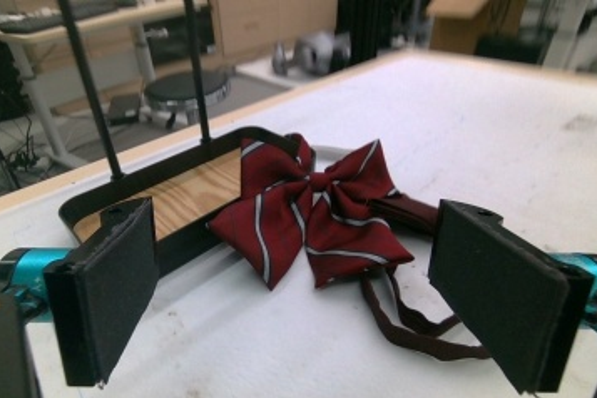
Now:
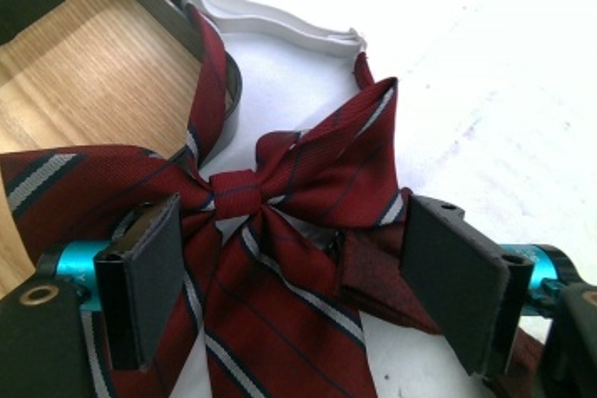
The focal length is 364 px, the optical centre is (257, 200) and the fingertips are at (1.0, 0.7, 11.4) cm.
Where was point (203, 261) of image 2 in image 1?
[305, 207]
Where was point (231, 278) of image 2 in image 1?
[319, 216]
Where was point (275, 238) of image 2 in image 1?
[339, 199]
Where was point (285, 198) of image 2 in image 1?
[340, 182]
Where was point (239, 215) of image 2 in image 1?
[321, 189]
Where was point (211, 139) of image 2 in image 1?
[307, 164]
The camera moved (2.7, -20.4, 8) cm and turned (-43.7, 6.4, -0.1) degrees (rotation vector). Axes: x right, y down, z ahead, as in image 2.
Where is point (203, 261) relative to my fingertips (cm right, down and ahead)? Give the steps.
Same point in image 1: (305, 207)
Lens distortion: small
With the camera's turn undone = (305, 207) rotated by (43.7, -6.4, 0.1) degrees = (272, -133)
Parallax in y = -133 - 261 = -394 px
Pixels from centre = -133 - 200 = -333 px
Depth = (focal length · move down - pixels from centre · move ahead) / parallax = (364 · (-20.4) - (-333) · 8) / (-394) = (-7425.6 - (-2664)) / (-394) = -4761.6 / (-394) = 12.1 cm
Right of the camera = (x - centre x) · depth / focal length = (203 - 257) · 12.1 / 364 = -1.8 cm
Down from the camera = (y - centre y) · depth / focal length = (261 - 200) · 12.1 / 364 = 2.0 cm
Offset = (right, down, depth) - fingertips = (-1.8, 2.0, 12.1) - (1.0, 0.7, 11.4) = (-2.8, 1.3, 0.7) cm
Would the fingertips close on that exact spot? maybe
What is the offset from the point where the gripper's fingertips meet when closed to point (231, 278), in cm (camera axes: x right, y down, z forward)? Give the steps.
Same point in image 1: (319, 216)
Lens distortion: small
With the camera's turn undone = (319, 216) rotated by (43.7, -6.4, 0.1) degrees = (289, -116)
Parallax in y = -116 - 278 = -394 px
Pixels from centre = -116 - 200 = -316 px
Depth = (focal length · move down - pixels from centre · move ahead) / parallax = (364 · (-20.4) - (-316) · 8) / (-394) = (-7425.6 - (-2528)) / (-394) = -4897.6 / (-394) = 12.4 cm
Right of the camera = (x - centre x) · depth / focal length = (231 - 257) · 12.4 / 364 = -0.9 cm
Down from the camera = (y - centre y) · depth / focal length = (278 - 200) · 12.4 / 364 = 2.7 cm
Offset = (right, down, depth) - fingertips = (-0.9, 2.7, 12.4) - (1.0, 0.7, 11.4) = (-1.9, 2.0, 1.0) cm
Would the fingertips close on that exact spot? no
